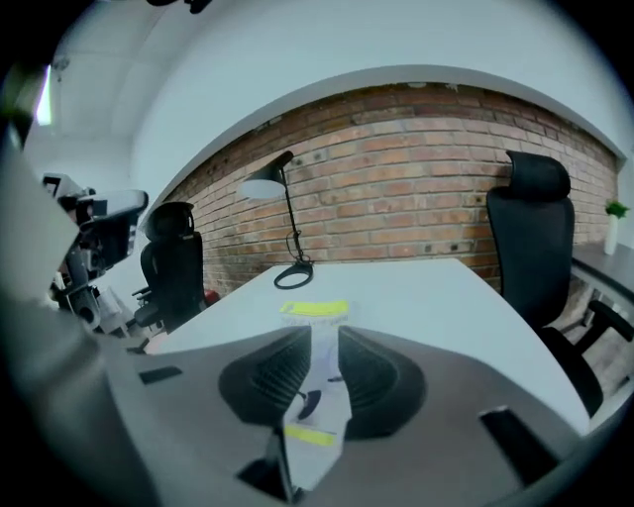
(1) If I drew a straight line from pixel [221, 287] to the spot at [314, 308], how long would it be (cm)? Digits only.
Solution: 105.2
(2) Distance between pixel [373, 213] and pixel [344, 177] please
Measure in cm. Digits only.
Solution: 18.0
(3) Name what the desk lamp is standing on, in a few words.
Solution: The white table
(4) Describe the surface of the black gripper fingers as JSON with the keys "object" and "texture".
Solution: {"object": "black gripper fingers", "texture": "ridged"}
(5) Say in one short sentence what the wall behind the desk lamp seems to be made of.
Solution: The wall behind the lamp seems to be made of bricks.
